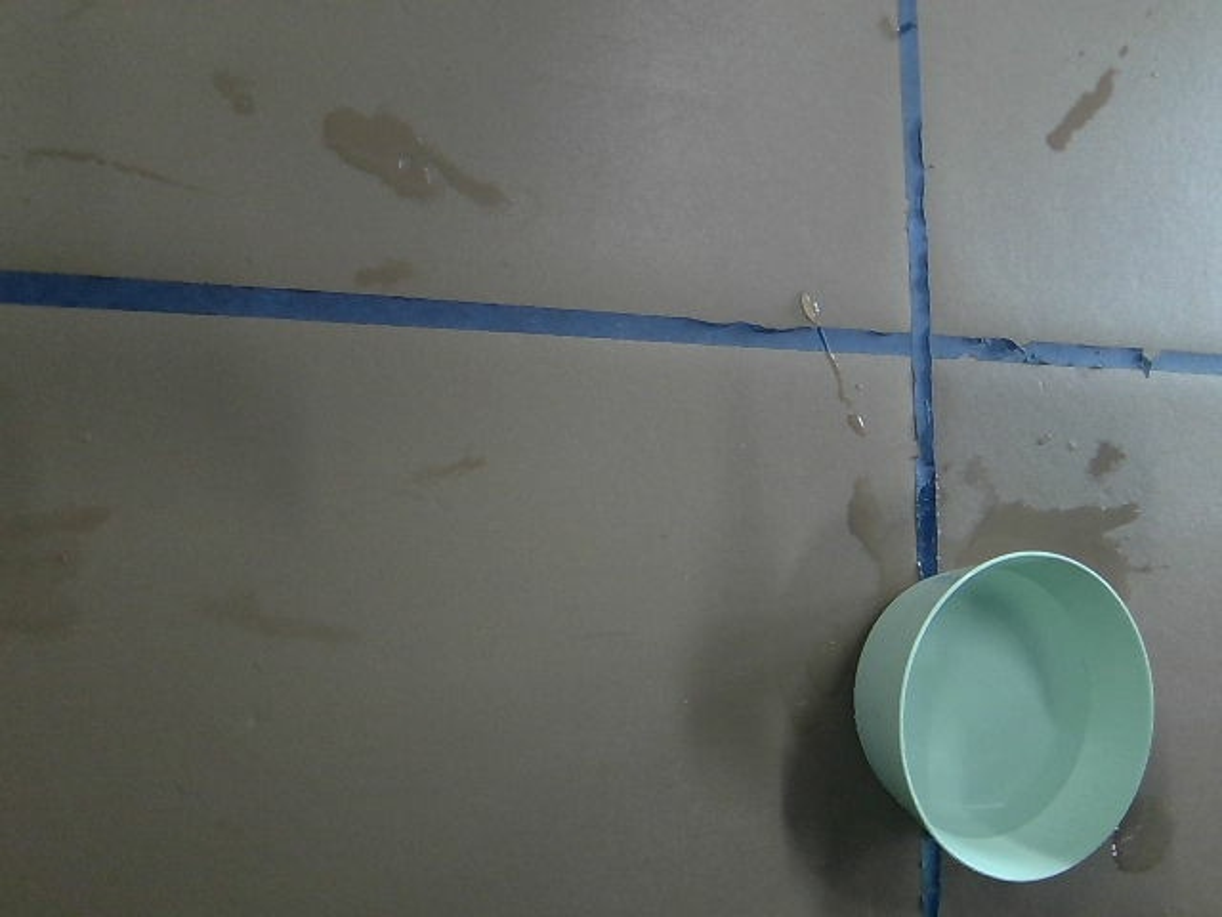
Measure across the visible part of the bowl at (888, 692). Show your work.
True size: about 11.8 cm
Edge pixels: (872, 766), (1153, 673)
Size in pixels = sqrt((1153 - 872)^2 + (766 - 673)^2) = 296 px
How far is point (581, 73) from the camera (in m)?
0.327
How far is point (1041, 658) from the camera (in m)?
0.368
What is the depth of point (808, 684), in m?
0.346
